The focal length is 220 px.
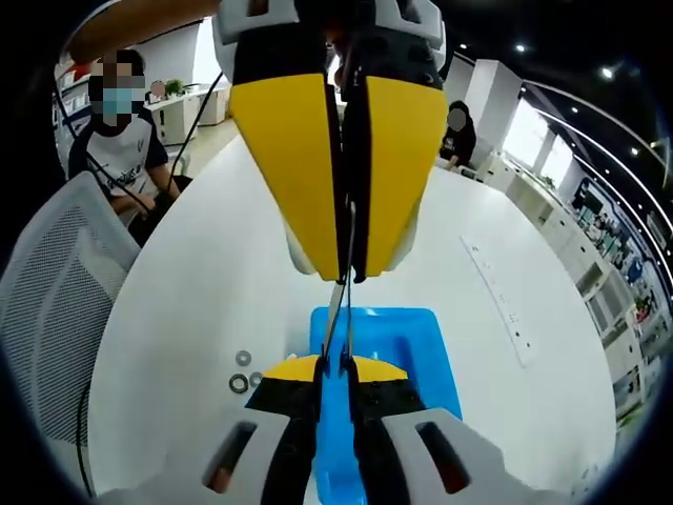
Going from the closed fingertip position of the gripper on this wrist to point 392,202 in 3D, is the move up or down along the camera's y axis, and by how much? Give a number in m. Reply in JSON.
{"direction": "up", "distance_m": 0.073}

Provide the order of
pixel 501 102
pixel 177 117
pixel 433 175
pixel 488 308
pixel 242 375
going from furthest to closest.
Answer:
pixel 501 102, pixel 177 117, pixel 433 175, pixel 488 308, pixel 242 375

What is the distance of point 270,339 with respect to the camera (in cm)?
20.5

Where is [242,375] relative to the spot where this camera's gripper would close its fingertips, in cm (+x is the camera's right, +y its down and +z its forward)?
(-9.4, 4.8, 4.6)

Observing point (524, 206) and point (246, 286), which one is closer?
point (246, 286)

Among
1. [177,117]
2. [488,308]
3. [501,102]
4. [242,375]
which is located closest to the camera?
[242,375]

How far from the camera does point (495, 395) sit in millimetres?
189

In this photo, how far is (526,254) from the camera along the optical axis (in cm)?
46.3

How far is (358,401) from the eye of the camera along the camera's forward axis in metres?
0.067

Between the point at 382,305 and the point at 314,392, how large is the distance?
199mm

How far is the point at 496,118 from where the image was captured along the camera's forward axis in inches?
102.66

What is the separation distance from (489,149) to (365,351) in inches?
95.20

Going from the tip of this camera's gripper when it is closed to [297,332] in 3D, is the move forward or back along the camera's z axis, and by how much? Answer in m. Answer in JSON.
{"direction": "forward", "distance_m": 0.091}

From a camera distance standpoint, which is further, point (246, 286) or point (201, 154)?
point (201, 154)

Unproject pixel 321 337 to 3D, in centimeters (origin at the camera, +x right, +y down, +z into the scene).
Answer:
(-1.4, 6.3, 16.6)

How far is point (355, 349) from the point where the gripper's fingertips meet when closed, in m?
0.093

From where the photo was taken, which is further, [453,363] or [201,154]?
[201,154]

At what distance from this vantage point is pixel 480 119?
269.1cm

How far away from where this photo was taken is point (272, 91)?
34 millimetres

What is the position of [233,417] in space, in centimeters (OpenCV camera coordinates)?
(-3.3, 5.1, 5.1)

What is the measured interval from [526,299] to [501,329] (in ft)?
0.480

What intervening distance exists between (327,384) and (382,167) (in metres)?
0.196

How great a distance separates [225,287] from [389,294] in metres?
0.201

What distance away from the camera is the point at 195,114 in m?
2.288

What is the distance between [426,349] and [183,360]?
9.50 inches

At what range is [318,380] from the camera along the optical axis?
81mm

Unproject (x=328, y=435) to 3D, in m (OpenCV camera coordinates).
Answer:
(-0.009, 0.153, 0.147)
